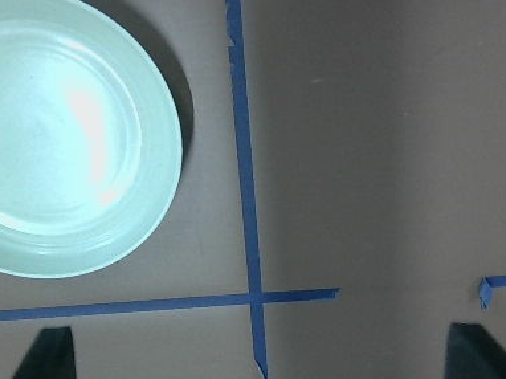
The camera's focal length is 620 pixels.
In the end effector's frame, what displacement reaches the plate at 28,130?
14.1 centimetres to the left; 2.4 centimetres up; 25.9 centimetres forward
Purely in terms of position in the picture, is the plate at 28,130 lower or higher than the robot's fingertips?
higher
